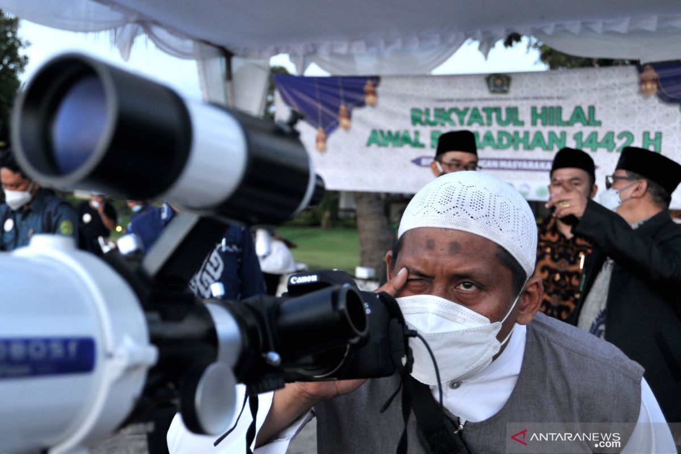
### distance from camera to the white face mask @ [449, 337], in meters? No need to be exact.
1.37

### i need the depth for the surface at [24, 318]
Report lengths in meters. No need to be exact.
0.91

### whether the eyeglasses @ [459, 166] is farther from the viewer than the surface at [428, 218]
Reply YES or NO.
YES

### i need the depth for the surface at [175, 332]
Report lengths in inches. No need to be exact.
38

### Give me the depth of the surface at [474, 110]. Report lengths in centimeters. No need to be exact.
311

